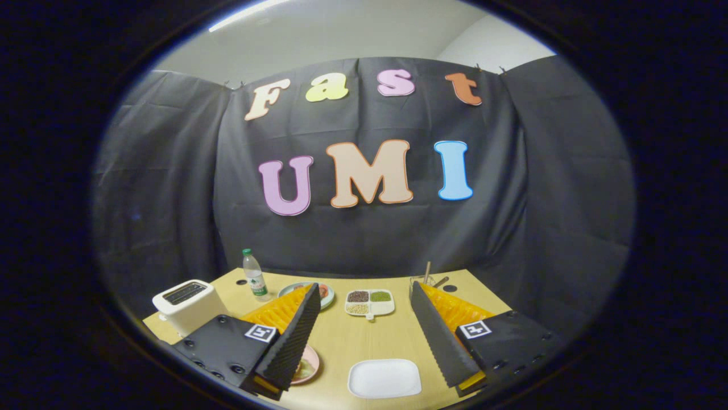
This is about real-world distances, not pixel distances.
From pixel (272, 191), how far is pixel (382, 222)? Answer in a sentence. The segment joining pixel (272, 191) and pixel (382, 222) has a length of 55.4 centimeters.
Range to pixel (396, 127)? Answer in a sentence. Pixel (396, 127) appears at a camera distance of 77.6 centimeters.
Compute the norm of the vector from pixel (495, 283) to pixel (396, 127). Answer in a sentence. A straight line from pixel (495, 283) to pixel (396, 127) would be 104.2 centimeters long.
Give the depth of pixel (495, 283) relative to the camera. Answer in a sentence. The depth of pixel (495, 283) is 76.5 centimeters.
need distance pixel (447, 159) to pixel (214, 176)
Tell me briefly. Straight-line distance, pixel (447, 159) to pixel (214, 176): 125.9 centimeters.
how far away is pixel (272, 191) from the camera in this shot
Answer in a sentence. Pixel (272, 191) appears at a camera distance of 82.0 centimeters.
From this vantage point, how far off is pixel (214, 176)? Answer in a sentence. Relative to the camera, pixel (214, 176) sits at a depth of 78.5 centimeters.
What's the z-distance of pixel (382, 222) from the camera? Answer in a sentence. The distance from the camera to pixel (382, 222) is 81.5 centimeters.
